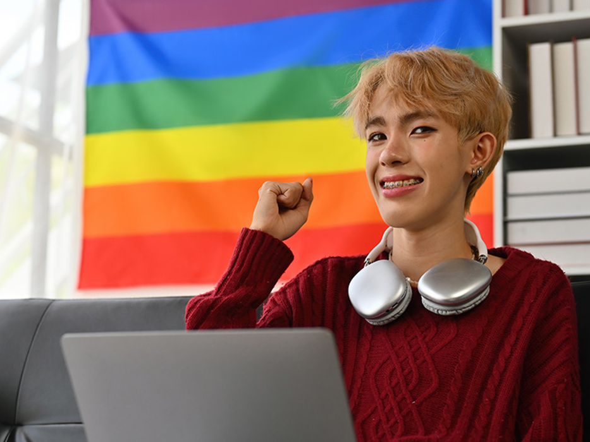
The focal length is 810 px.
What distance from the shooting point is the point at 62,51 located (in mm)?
2882

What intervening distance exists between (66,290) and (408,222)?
5.83ft

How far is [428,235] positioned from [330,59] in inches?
52.8

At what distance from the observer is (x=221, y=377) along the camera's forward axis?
0.76 metres

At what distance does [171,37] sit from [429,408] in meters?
1.95

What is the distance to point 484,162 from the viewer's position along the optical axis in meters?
1.37

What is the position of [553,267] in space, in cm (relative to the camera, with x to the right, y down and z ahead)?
(42, 8, 131)

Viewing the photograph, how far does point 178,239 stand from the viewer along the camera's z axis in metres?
2.63

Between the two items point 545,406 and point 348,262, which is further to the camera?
point 348,262

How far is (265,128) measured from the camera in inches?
103

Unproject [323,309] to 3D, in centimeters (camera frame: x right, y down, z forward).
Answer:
(5, 15, 139)

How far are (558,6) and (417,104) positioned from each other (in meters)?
1.08

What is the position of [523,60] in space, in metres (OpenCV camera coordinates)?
(0.67, -0.47, 2.37)

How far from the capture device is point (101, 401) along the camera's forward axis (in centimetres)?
83

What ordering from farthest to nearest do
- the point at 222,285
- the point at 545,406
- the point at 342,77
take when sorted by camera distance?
the point at 342,77
the point at 222,285
the point at 545,406

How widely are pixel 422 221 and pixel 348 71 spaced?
4.27ft

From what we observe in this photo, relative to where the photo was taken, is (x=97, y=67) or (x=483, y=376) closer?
(x=483, y=376)

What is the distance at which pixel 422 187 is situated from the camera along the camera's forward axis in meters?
1.31

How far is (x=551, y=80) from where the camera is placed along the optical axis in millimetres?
2134

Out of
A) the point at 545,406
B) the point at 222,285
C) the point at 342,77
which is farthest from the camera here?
the point at 342,77

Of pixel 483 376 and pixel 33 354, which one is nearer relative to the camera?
pixel 483 376

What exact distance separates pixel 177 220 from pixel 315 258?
0.50 metres

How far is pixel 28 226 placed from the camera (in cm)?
271
